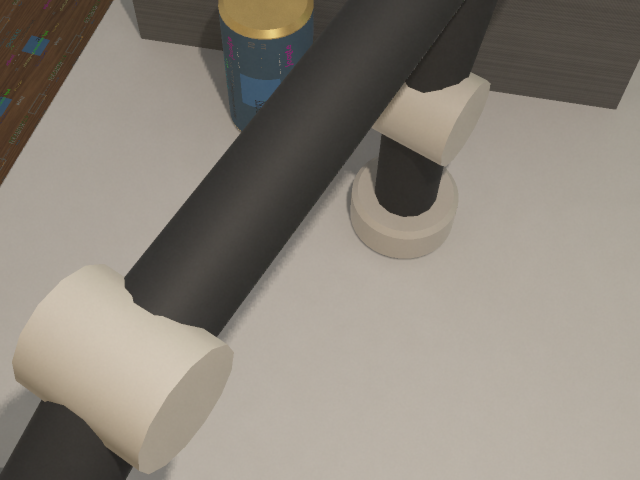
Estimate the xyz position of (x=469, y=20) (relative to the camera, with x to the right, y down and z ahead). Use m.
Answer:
(0.083, -0.121, 0.489)

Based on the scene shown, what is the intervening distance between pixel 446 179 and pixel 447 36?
16.2 centimetres

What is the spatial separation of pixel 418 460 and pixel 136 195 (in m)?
0.287

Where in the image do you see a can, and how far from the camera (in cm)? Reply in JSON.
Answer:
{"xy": [261, 49], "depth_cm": 60.5}

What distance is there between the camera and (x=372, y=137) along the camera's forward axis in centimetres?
70.2

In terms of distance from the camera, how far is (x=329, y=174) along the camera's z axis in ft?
1.267

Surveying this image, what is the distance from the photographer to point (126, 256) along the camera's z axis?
0.643m

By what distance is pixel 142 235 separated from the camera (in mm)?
653

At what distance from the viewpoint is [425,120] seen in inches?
20.52

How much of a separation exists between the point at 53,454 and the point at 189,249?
0.093 meters

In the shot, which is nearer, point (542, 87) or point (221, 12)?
point (221, 12)

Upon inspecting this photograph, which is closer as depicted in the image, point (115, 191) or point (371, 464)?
point (371, 464)

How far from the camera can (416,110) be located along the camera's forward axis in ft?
1.714

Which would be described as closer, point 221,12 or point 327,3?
point 221,12

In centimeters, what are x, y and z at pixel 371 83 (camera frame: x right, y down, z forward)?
(2.3, -6.9, 39.2)

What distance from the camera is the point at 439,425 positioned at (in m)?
0.581

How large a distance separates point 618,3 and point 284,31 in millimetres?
239

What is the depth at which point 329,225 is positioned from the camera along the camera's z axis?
25.96 inches
